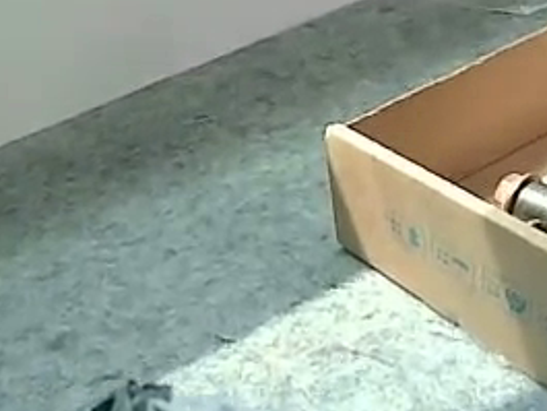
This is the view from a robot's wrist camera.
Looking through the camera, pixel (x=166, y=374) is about 315 millimetres away.
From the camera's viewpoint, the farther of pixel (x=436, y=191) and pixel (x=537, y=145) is pixel (x=537, y=145).
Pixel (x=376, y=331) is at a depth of 322 millimetres.
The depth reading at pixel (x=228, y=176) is 423 millimetres.
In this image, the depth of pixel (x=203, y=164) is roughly 436 millimetres.
